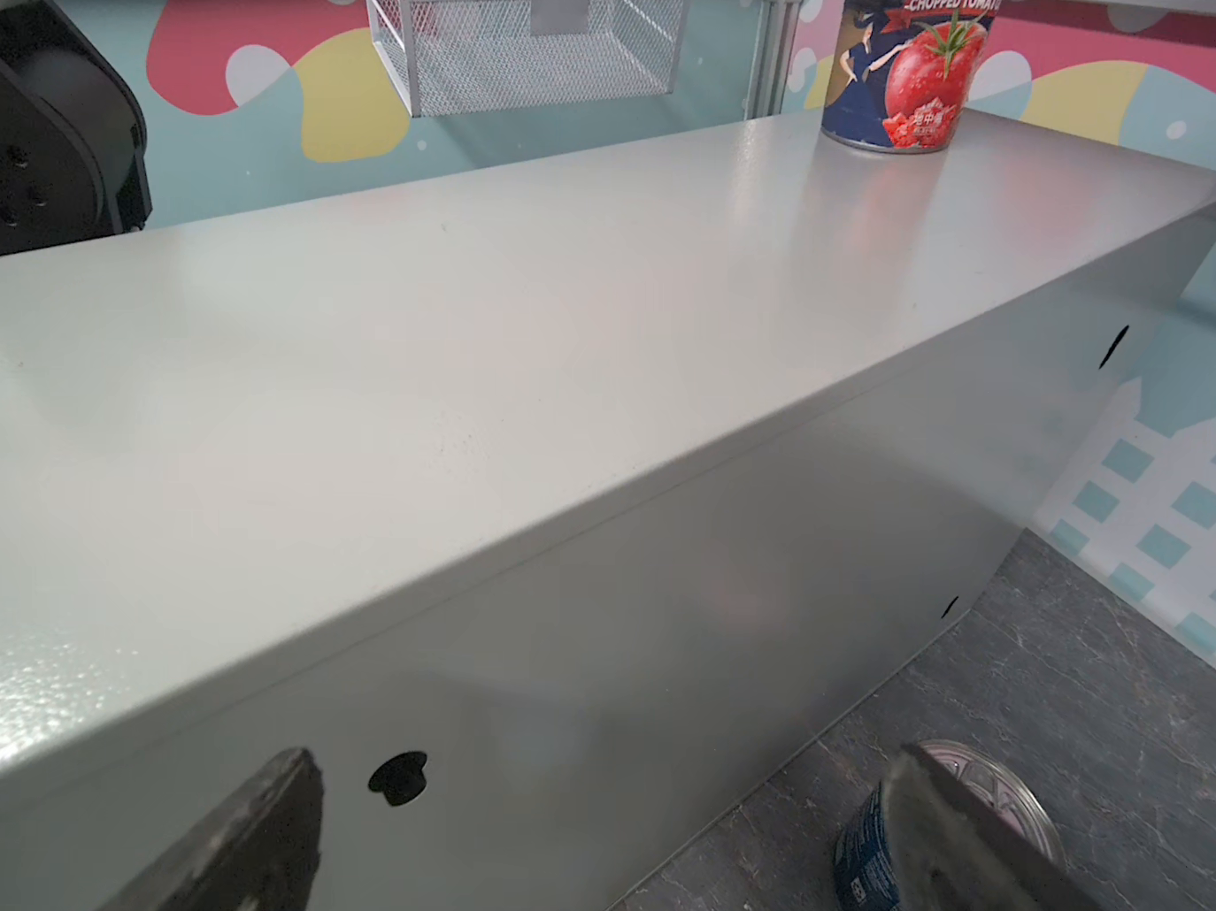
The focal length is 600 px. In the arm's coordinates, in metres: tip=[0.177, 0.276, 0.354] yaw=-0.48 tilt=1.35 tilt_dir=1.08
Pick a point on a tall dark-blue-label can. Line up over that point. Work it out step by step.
Tall dark-blue-label can: at (906, 64)
Where the gripper would land: (595, 789)
Error right in the image: about 0.156 m
Error up in the image: about 0.304 m
Image right, in the arm's axes = (cos(yaw), sin(yaw)) = (cos(-0.48), sin(-0.48)) = (0.887, -0.462)
Image up, in the arm's axes = (-sin(yaw), cos(yaw)) = (0.462, 0.887)
Move = error right * image right + error up * image up = 0.156 * (0.887, -0.462) + 0.304 * (0.462, 0.887) = (0.279, 0.198) m
Target = tip + move = (0.177, 0.276) + (0.279, 0.198) = (0.456, 0.474) m
Length of the move = sqrt(0.279^2 + 0.198^2) = 0.342 m
Already lined up (within 0.02 m)? 0.342 >= 0.02, so no
